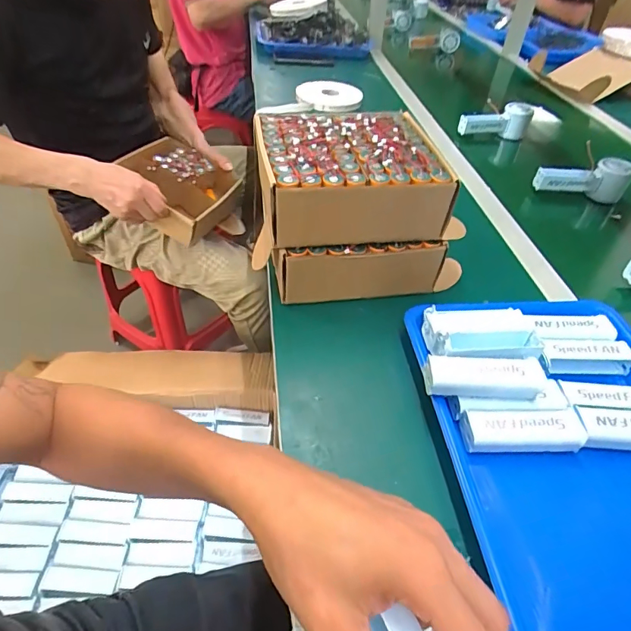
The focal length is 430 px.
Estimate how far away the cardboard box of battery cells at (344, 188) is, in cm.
49.8
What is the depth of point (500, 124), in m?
0.84
